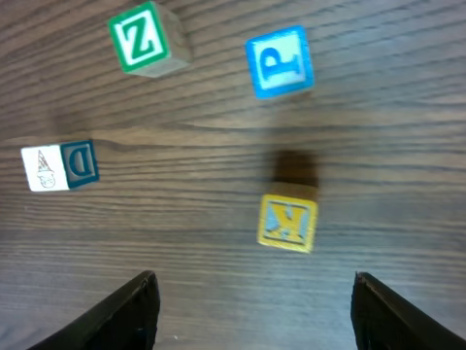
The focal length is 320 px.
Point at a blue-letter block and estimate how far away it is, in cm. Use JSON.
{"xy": [277, 50], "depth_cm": 15.3}
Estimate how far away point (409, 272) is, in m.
0.190
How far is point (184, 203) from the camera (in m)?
0.215
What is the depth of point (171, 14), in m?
0.179
